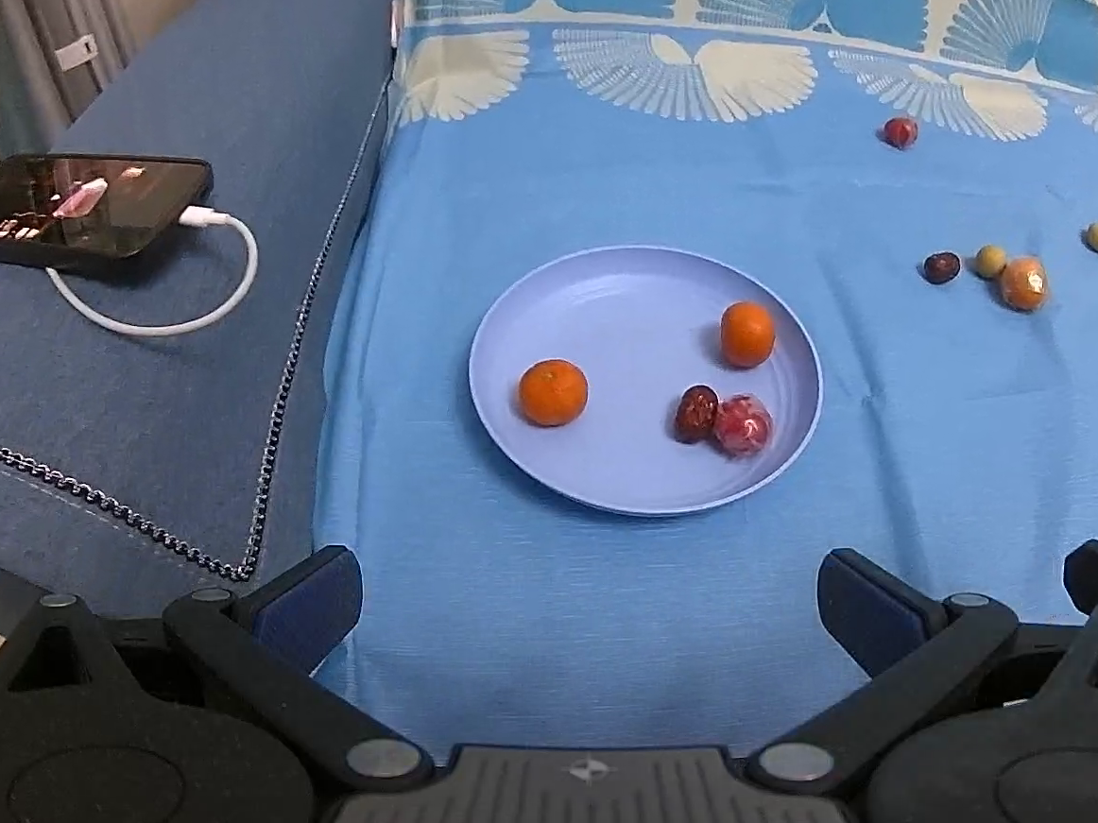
1. If you packed items into a bag while scanning the picture left to right, would the date go in after the dark phone?
yes
2. A tray lid slides in from the camera's right side. Which is hidden last: the date or the dark phone?
the dark phone
3. Compared with the dark phone, does the date have more room between it and the photo's bottom edge?
no
4. In a depth map where nearer surfaces are rendered brighter, which of the date or the dark phone would appear darker?
the date
5. Someone says the date is farther from the camera than the dark phone. Are they right?
yes
